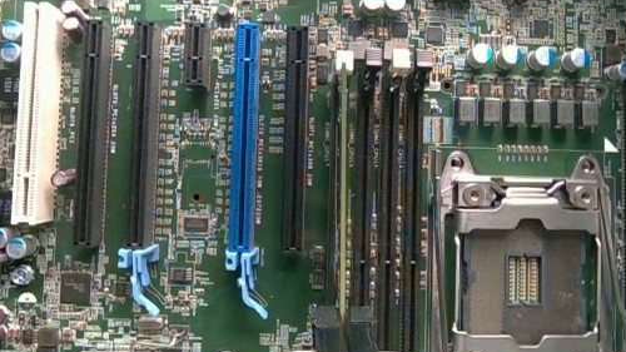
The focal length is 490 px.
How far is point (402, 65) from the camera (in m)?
0.19
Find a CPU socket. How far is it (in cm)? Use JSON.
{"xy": [527, 268], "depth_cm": 20.4}
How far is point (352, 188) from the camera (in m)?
0.20
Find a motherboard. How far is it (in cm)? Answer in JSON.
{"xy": [208, 328], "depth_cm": 20.1}
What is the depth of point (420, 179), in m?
0.20
